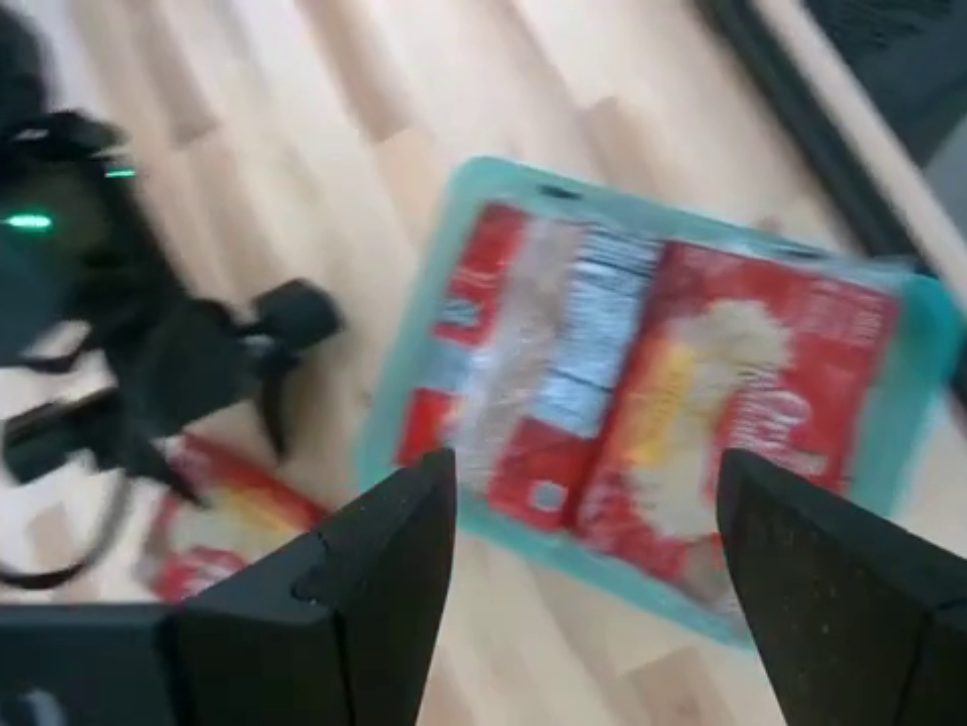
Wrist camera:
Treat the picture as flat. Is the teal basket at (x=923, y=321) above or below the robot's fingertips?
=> above
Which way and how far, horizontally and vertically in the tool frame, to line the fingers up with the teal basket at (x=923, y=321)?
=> 175 mm right, then 32 mm down
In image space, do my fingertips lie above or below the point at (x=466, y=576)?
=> above
